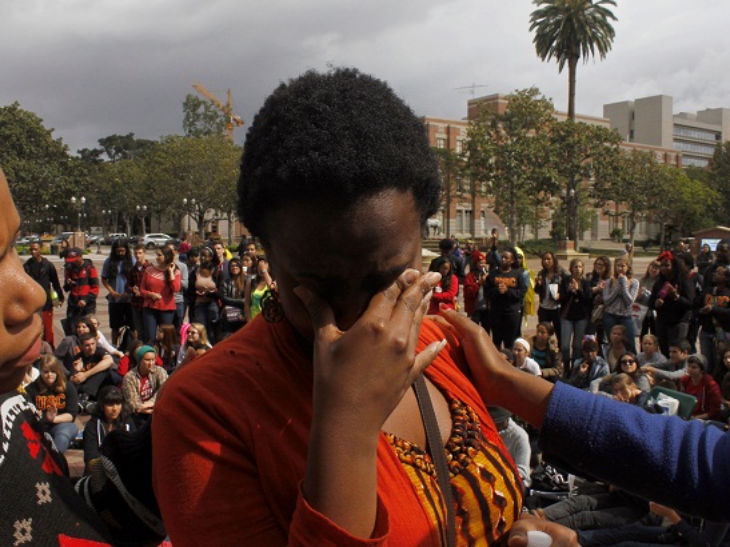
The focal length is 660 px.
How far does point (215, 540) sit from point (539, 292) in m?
9.89

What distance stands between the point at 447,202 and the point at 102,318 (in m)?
39.9

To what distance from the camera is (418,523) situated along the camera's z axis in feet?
4.07

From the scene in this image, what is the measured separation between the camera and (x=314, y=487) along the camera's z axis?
1.02 metres

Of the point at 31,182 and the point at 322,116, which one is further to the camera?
the point at 31,182

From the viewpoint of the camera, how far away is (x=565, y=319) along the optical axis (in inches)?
384

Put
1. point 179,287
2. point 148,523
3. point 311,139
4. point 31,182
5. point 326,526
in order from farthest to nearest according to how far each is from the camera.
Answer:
1. point 31,182
2. point 179,287
3. point 148,523
4. point 311,139
5. point 326,526

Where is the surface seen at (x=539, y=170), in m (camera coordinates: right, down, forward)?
(9.16, -5.42, 34.76)

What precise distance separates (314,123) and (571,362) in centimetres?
890

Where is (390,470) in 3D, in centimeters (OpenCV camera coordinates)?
(5, 37, 125)

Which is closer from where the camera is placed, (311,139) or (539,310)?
(311,139)

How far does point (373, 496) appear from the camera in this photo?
41.5 inches

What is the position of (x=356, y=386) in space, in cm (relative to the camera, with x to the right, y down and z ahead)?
(-1, 18, 104)

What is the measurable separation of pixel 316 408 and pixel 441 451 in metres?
0.46

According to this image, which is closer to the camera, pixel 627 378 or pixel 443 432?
pixel 443 432

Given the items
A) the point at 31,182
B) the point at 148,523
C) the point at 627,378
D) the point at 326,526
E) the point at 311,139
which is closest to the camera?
the point at 326,526

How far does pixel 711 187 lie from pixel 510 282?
57.9 meters

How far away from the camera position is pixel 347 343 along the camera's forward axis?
3.47ft

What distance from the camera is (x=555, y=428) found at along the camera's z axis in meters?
1.64

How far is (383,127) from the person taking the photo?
1237mm

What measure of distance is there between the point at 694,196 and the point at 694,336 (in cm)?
5133

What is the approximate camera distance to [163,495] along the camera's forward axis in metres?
1.15

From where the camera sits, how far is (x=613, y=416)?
1.63 metres
